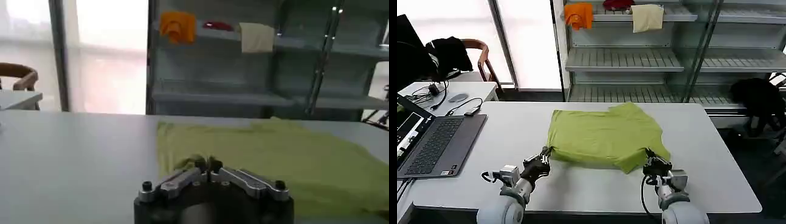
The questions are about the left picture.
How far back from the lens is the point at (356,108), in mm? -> It's about 1450 millimeters away.
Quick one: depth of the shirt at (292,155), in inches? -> Close to 17.6 inches.
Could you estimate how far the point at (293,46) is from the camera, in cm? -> 121.5 centimeters from the camera.
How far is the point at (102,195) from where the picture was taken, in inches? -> Estimated at 11.0 inches.
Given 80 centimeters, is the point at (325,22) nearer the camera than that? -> No.
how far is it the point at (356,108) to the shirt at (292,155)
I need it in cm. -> Close to 139.4 centimeters.
